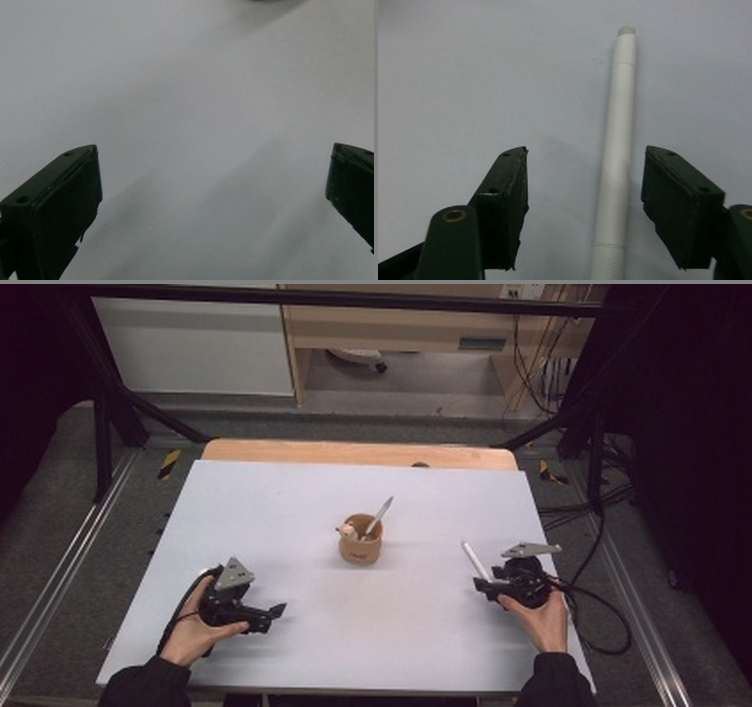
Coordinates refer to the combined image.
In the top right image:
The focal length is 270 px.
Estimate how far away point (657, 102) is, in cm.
14.2
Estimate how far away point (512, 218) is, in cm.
7.4
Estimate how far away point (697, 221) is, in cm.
6.8
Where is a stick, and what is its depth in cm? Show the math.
Location: (617, 161)
Opposite edges: (603, 161), (630, 164)
Size in the image = √((630 - 603)² + (164 - 161)²) = 27 px
Actual size ≈ 1.2 cm
Distance = focal length · actual size / size in the image = 270 · 1.2 / 27 = 12.0 cm
